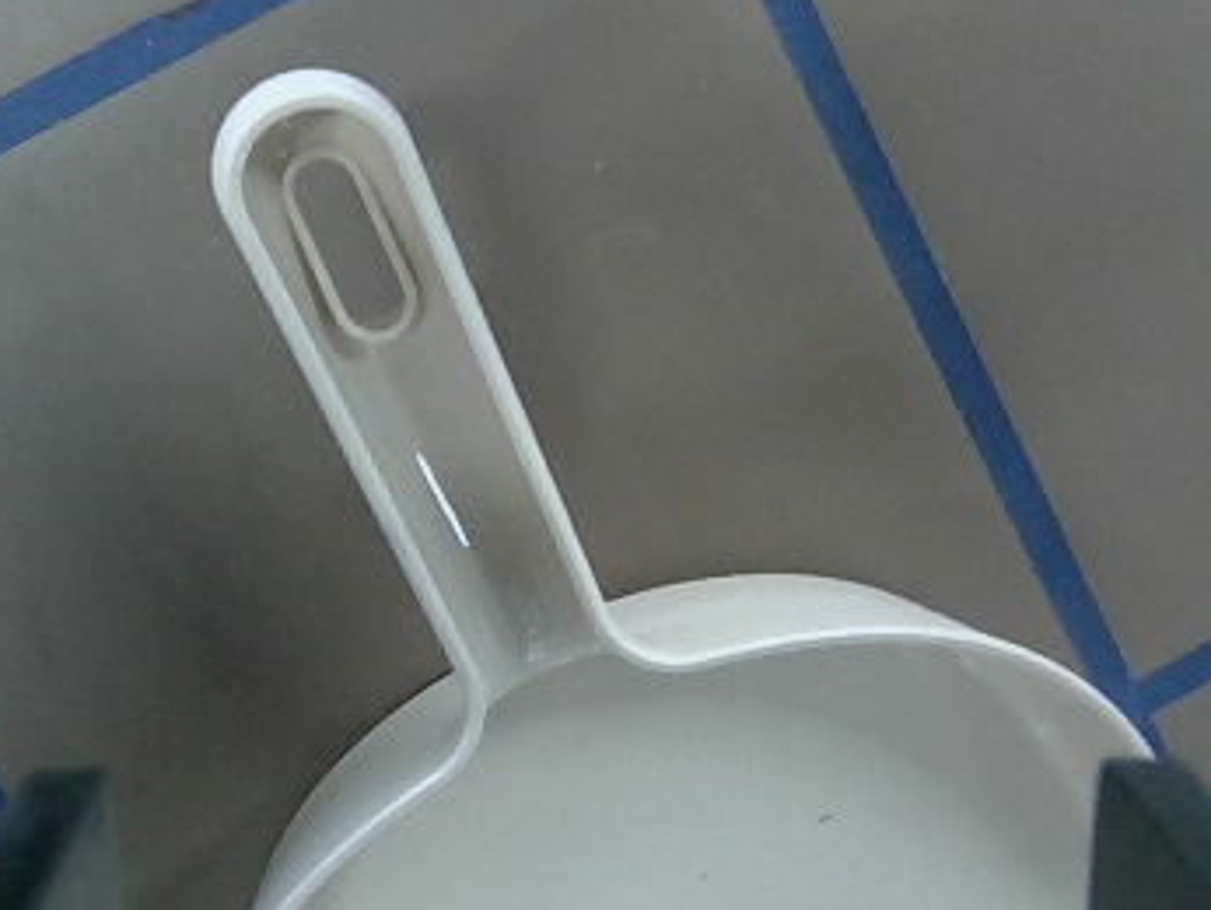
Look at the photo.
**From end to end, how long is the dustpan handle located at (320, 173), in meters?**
0.144 m.

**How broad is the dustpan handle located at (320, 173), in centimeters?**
3.9 cm.

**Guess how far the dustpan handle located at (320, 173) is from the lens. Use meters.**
0.345 m.

